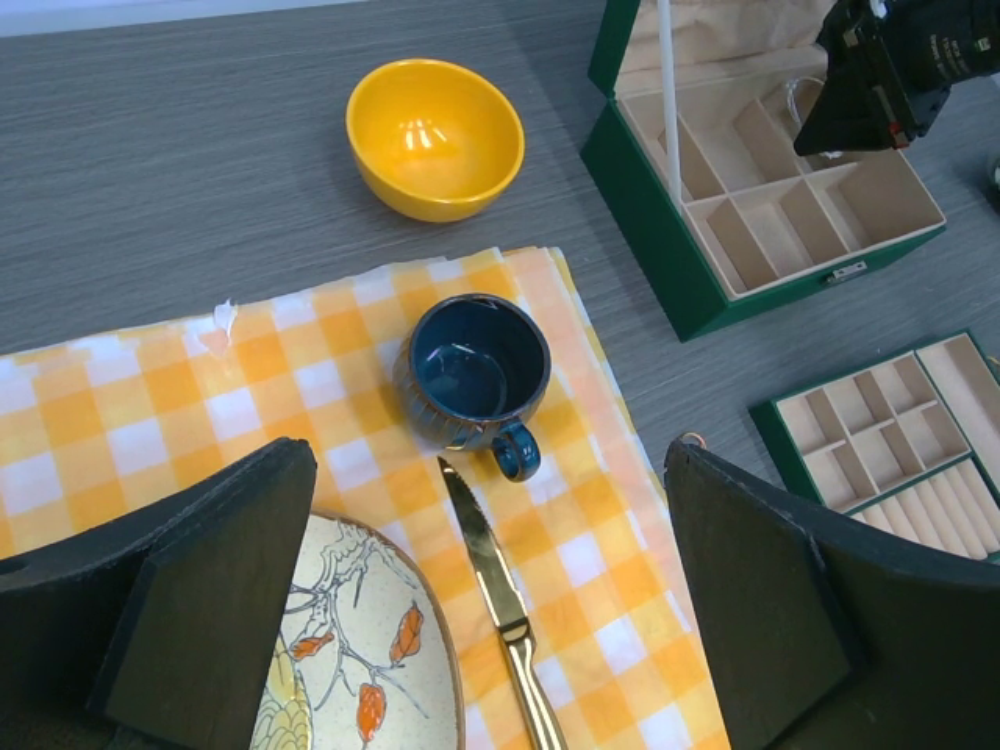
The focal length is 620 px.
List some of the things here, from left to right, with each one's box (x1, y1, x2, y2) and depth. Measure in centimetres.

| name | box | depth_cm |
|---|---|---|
| yellow checkered cloth | [0, 248, 727, 750] | 32.0 |
| white floral plate | [252, 516, 464, 750] | 30.7 |
| yellow bowl | [345, 59, 525, 222] | 42.2 |
| dark blue mug | [394, 294, 550, 481] | 38.4 |
| gold knife | [439, 458, 567, 750] | 34.1 |
| green jewelry box | [581, 0, 945, 341] | 47.3 |
| green jewelry box | [750, 331, 1000, 561] | 43.9 |

